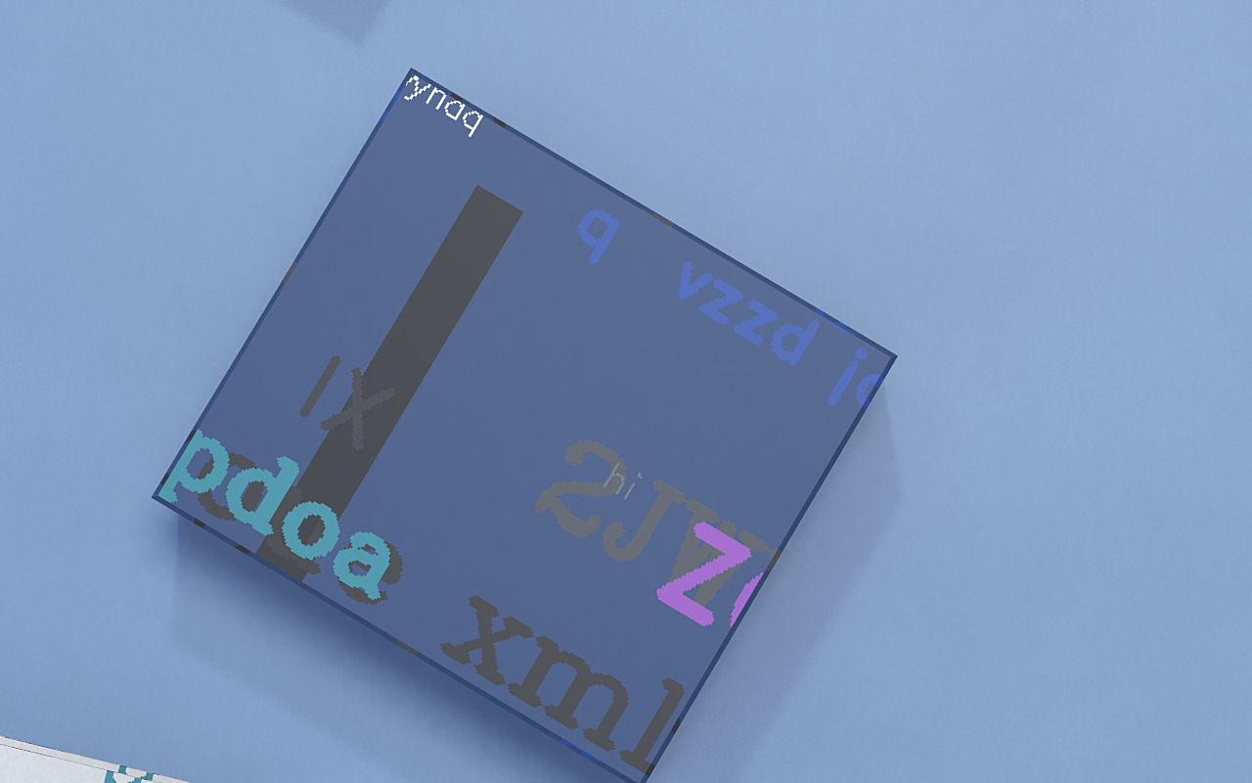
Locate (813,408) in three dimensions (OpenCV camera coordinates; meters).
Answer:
(0.027, 0.002, 0.428)

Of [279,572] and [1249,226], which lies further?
[1249,226]

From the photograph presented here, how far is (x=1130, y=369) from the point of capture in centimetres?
45.6

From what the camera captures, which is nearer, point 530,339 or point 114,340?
point 530,339

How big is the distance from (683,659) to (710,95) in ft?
0.298

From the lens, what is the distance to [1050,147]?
458 millimetres

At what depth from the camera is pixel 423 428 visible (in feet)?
1.403

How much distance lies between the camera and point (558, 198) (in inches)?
16.91

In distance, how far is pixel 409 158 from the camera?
430mm

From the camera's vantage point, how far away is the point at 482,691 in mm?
426

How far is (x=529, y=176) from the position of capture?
43.0 centimetres

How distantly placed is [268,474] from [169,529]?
0.113 ft

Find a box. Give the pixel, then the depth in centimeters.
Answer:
(525, 428), 42.8 centimeters

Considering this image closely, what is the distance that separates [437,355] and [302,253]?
2.5 centimetres

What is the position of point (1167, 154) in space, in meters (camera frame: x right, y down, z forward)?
(0.084, -0.037, 0.458)

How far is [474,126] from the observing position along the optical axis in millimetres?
430

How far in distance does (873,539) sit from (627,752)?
5.6cm
